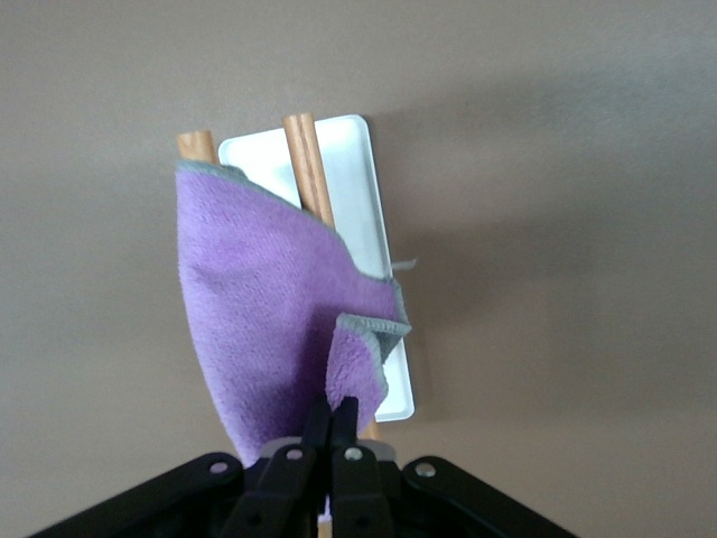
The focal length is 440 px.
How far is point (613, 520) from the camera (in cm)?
38.8
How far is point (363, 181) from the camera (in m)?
0.302
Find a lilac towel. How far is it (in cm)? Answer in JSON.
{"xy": [289, 325], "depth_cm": 17.6}
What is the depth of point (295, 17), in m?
0.279
